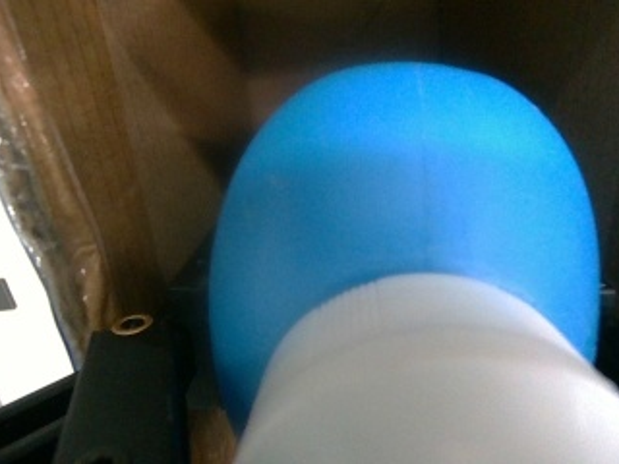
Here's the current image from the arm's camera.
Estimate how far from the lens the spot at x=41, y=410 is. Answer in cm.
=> 8.0 cm.
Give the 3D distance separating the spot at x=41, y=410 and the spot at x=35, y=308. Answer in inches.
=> 9.0 in.
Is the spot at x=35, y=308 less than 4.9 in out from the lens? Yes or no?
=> No.
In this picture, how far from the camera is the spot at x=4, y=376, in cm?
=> 29.2 cm.
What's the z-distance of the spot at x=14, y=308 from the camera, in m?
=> 0.272 m.
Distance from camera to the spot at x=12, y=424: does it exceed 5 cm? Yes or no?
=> Yes.
